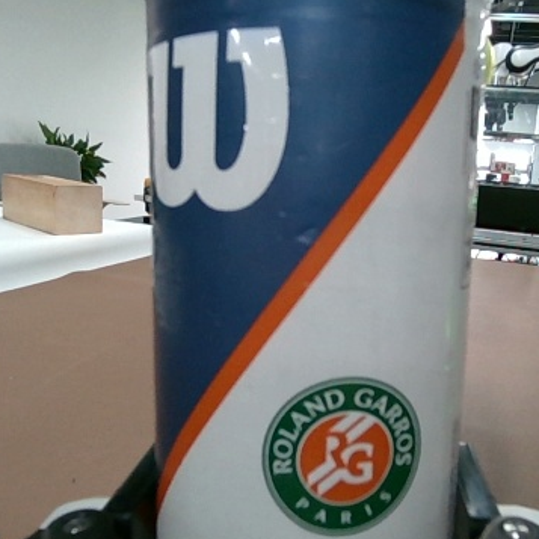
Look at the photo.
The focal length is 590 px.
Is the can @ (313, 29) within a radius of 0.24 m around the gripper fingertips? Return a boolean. true
